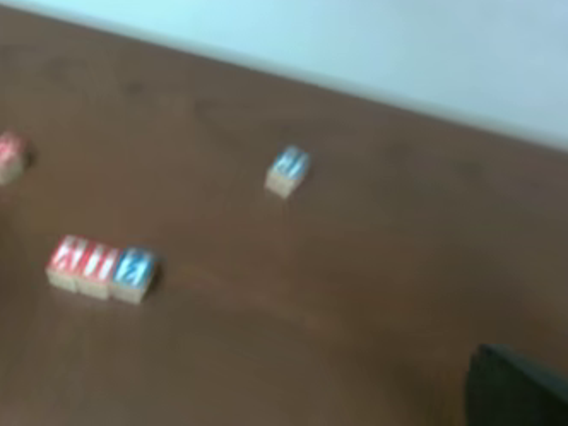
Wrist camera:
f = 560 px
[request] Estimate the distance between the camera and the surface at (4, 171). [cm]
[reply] About 55.7 centimeters.
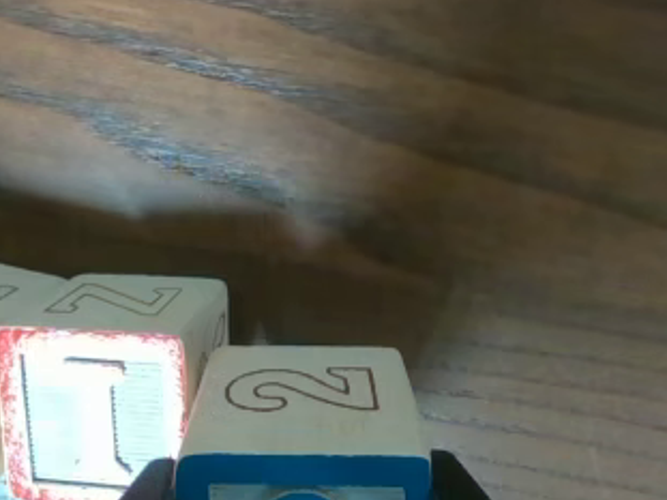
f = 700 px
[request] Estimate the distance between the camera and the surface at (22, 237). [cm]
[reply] About 12.9 centimeters.
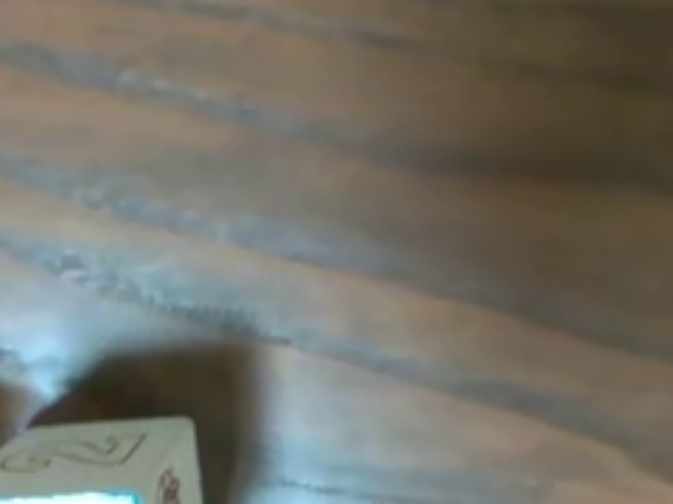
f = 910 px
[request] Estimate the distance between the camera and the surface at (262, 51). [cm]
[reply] About 14.0 centimeters.
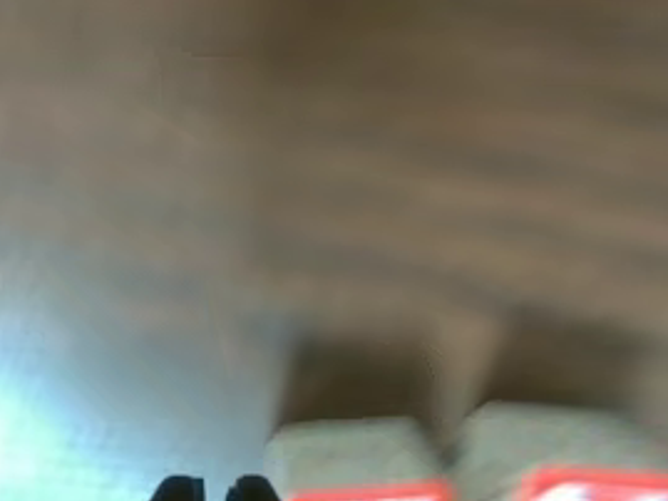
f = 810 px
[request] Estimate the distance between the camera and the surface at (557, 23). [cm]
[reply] About 16.9 centimeters.
